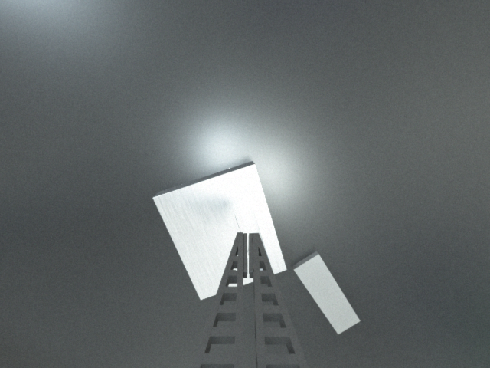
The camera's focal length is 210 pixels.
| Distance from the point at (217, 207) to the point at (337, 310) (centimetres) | 20.6 |
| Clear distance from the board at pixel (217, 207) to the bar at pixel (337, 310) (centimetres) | 1.6 |
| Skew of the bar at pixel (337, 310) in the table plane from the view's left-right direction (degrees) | 57 |
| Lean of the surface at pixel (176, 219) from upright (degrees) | 90 |
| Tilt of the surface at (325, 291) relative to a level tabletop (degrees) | 0 |
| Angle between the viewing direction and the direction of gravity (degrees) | 16 |
